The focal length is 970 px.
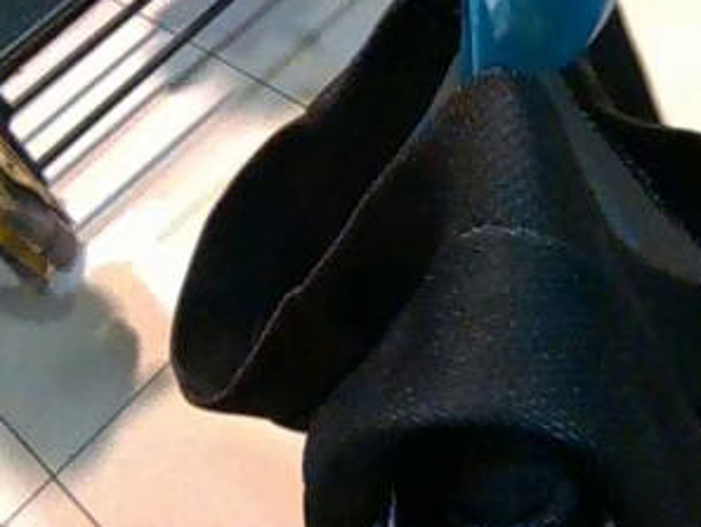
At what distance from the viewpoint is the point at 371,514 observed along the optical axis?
9.5 centimetres

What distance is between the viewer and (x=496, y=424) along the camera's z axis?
82 mm

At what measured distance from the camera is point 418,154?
107 mm

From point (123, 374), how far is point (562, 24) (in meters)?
1.008

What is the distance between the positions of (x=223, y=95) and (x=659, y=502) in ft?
4.048

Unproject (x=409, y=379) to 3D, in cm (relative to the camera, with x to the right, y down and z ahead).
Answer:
(0.5, 1.1, 8.9)

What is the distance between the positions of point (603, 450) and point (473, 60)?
55mm

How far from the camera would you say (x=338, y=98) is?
0.171m

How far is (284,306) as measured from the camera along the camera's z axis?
134mm

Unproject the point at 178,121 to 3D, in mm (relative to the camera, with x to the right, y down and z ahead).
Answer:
(-223, -181, 1276)

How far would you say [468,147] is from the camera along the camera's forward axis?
10.1 centimetres

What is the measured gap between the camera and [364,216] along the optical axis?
11.3 centimetres

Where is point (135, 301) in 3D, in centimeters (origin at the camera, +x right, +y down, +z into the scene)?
(-25.0, 4.6, 112.5)

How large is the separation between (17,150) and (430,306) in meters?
0.951

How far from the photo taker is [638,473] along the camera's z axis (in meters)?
0.085

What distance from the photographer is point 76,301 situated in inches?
45.25

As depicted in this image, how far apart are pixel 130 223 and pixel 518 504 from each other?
45.35 inches
